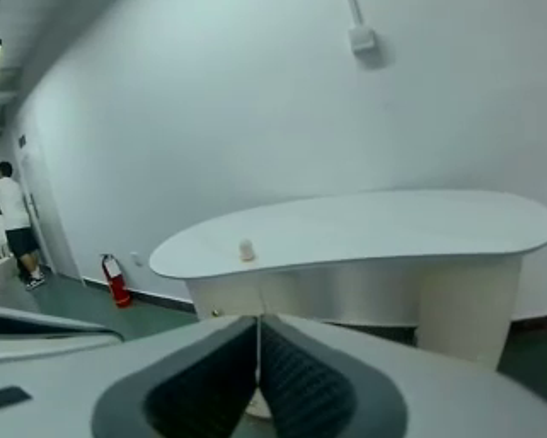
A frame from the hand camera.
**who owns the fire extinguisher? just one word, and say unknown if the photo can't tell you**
unknown

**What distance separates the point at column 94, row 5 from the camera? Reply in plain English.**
46.5 in or so.

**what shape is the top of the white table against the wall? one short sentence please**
it's a long shape with rounded ends.

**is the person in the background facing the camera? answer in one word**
no

